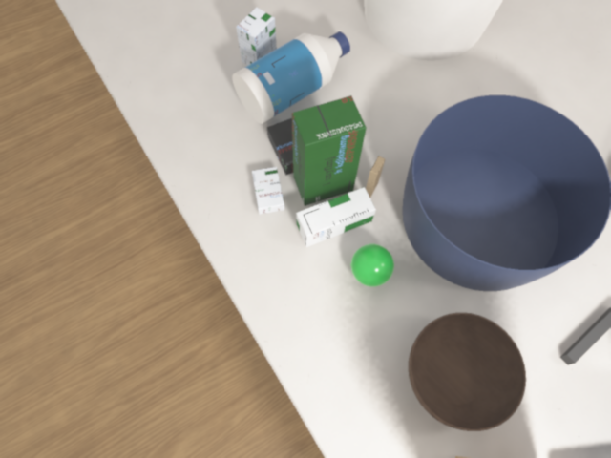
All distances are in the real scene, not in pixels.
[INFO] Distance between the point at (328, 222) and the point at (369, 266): 70 mm
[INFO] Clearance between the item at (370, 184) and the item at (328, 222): 8 mm
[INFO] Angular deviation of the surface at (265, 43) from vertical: 0 deg
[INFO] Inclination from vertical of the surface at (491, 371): 53 deg
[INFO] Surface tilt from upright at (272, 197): 90 deg
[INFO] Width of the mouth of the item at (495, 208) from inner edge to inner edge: 201 mm
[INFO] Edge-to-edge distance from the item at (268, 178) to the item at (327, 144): 19 mm
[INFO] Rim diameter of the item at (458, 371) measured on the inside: 111 mm
